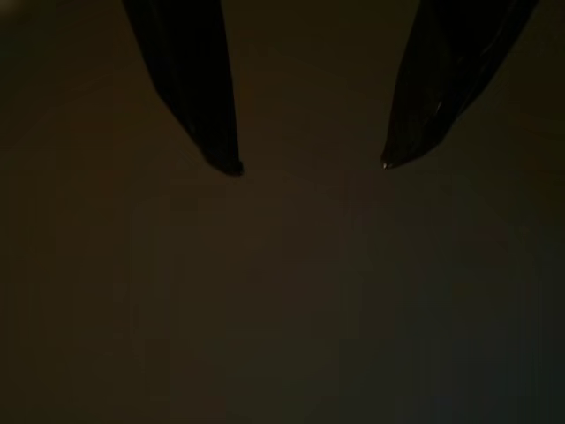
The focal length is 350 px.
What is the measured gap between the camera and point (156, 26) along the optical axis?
6.2 centimetres

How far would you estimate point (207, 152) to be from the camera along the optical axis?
0.291 feet

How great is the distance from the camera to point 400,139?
0.309 ft

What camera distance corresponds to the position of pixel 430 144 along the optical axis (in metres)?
0.081
